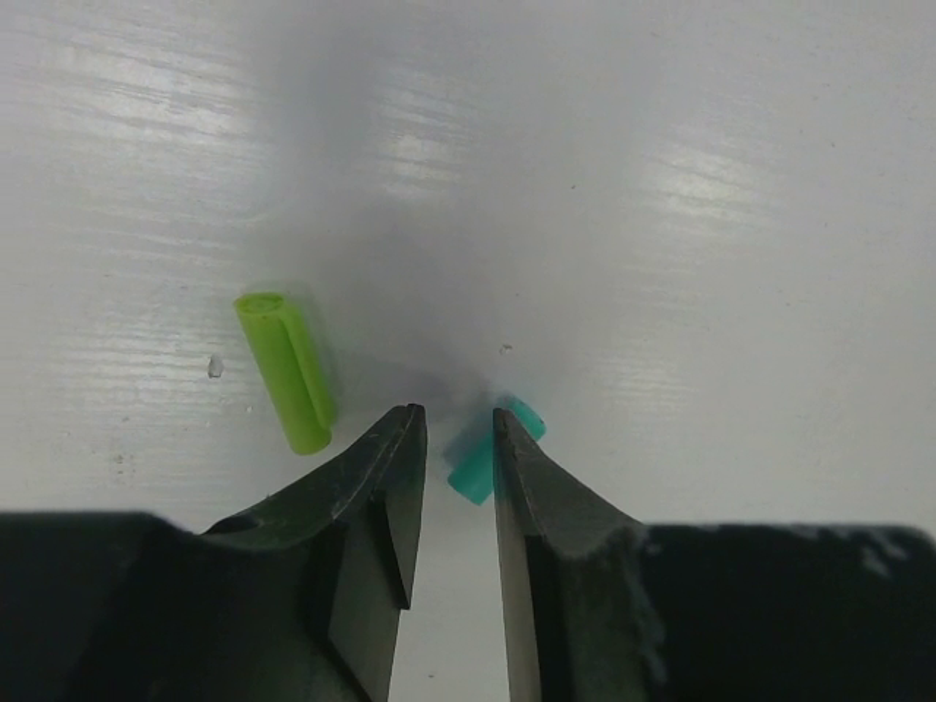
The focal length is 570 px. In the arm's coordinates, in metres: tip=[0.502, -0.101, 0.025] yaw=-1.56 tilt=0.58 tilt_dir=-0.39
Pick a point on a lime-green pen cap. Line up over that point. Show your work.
Lime-green pen cap: pixel (281, 342)
Going straight down, the gripper lands at: (447, 398)
Error right in the picture ≈ -0.042 m
Error up in the picture ≈ 0.022 m
Picture right, in the arm's axes = (cos(yaw), sin(yaw)) = (cos(-1.56), sin(-1.56)) = (0.011, -1.000)
Picture up, in the arm's axes = (-sin(yaw), cos(yaw)) = (1.000, 0.011)
Move = error right · picture right + error up · picture up = -0.042 · (0.011, -1.000) + 0.022 · (1.000, 0.011) = (0.022, 0.042) m
Target = tip + move = (0.502, -0.101) + (0.022, 0.042) = (0.524, -0.059) m
Length of the move = √(0.022² + 0.042²) = 0.047 m
Lined up before the move (within 0.02 m)? 0.047 ≥ 0.02, so no
